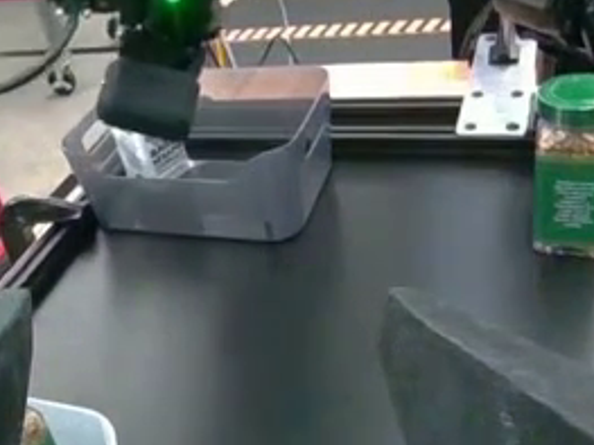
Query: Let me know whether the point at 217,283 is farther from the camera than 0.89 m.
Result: no
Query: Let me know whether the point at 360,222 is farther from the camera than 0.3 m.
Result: yes
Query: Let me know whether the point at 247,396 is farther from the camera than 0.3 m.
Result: yes
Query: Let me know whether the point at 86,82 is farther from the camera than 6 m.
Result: no
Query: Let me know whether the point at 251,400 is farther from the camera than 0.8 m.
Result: no
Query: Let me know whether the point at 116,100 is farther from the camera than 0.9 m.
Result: no
